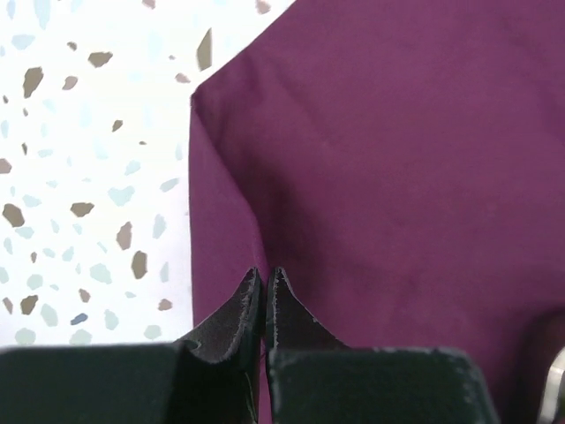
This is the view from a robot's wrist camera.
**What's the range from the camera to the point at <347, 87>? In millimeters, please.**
203

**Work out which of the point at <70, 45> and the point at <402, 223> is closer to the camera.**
point at <402, 223>

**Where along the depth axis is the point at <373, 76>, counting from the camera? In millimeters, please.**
200

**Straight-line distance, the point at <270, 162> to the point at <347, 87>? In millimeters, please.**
64

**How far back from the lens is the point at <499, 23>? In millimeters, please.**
185

